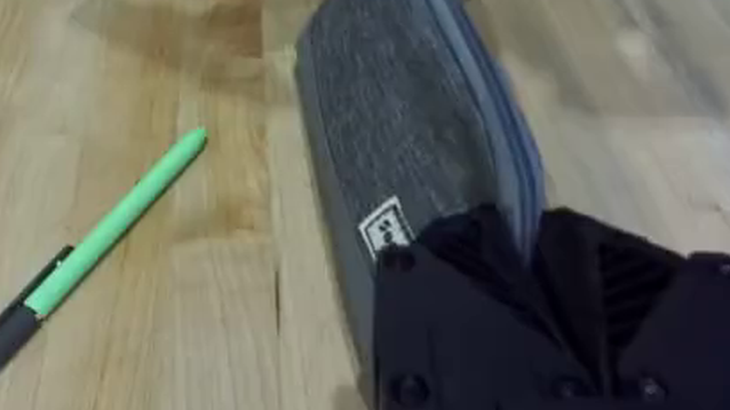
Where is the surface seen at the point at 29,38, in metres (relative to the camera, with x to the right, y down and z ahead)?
(-0.192, -0.095, 0.364)

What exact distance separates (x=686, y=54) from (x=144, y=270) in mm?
321

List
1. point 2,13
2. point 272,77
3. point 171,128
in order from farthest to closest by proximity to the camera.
1. point 2,13
2. point 272,77
3. point 171,128

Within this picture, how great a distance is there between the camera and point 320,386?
9.97 inches

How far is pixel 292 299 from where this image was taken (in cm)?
27.4

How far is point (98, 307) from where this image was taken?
0.881ft

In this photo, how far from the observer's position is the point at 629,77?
0.362m

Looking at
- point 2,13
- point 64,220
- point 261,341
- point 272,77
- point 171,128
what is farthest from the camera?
point 2,13

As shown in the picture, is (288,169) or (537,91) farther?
(537,91)

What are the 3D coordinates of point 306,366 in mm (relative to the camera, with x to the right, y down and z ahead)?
(-23, 63, 257)

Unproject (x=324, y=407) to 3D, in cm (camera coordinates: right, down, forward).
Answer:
(-1.5, 7.6, 24.8)

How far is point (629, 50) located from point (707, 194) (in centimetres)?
10.6

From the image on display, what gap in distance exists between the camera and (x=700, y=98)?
13.92 inches

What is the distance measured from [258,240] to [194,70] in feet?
0.391

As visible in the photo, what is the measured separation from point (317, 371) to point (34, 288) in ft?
0.392

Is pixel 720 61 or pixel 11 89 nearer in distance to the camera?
pixel 11 89

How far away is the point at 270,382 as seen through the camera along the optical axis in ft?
0.830

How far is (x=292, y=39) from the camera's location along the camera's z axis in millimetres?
370

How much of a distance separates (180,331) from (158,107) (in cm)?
12.9

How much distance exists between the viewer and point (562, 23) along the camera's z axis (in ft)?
1.274

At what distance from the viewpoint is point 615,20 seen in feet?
1.283

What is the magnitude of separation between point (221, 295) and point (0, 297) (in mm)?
91
